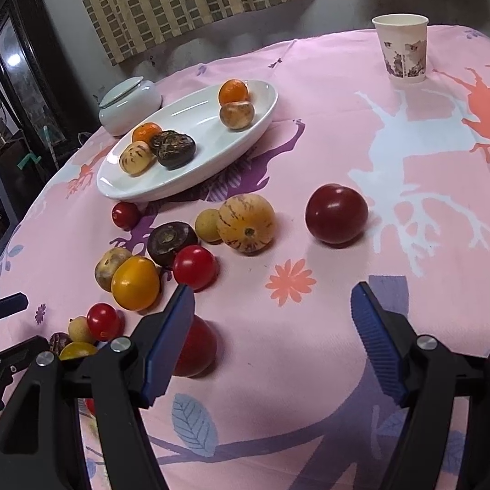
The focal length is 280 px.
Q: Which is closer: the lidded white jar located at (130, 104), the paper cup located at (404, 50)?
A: the paper cup
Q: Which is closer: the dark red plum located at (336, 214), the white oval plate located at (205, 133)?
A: the dark red plum
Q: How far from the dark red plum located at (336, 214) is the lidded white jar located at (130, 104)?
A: around 474 mm
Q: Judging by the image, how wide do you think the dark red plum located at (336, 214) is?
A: around 40 mm
